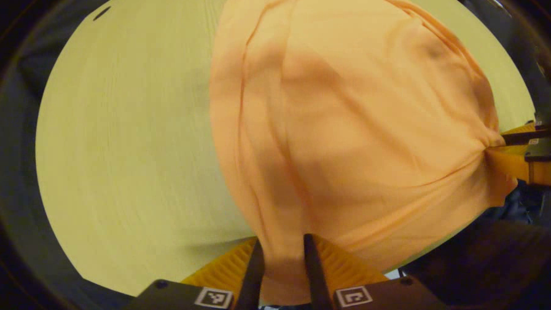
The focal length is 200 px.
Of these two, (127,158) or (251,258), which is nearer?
(251,258)

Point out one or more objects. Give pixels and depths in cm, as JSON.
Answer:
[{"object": "orange shirt", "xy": [344, 114], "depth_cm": 14.0}, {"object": "pale wooden table", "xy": [136, 145], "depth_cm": 15.3}]

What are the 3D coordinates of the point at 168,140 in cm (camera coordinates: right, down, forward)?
(-9.3, -1.4, 15.1)

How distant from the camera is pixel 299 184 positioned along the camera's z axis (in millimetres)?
144

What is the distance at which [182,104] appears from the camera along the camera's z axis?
0.15 meters

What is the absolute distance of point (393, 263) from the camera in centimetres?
14.3

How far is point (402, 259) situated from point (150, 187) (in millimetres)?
260

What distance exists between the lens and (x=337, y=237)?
0.466 ft

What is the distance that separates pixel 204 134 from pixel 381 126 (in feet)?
0.46

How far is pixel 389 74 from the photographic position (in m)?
0.14

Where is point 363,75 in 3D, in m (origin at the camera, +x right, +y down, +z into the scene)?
(0.072, -0.074, 0.138)

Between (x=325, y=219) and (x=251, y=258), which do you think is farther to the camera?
(x=325, y=219)

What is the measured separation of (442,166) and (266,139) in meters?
0.17

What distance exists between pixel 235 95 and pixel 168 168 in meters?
0.09

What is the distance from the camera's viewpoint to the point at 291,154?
14.2 centimetres

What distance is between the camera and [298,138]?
0.14 metres

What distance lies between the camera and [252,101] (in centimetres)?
14.4
